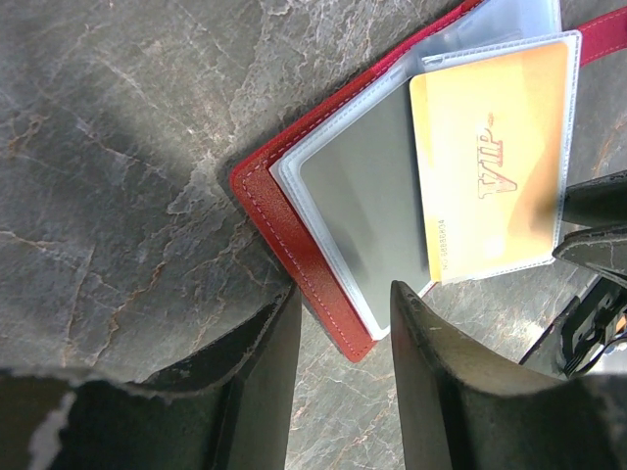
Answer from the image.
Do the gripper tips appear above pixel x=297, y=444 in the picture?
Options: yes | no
yes

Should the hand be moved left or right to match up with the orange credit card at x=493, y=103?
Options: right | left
right

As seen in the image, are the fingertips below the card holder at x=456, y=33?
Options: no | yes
yes

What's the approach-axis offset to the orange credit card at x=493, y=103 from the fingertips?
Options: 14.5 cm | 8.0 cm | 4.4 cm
4.4 cm

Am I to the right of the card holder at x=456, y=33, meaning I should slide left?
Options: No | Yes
No

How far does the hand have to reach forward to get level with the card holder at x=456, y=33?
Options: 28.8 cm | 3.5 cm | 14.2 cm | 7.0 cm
7.0 cm

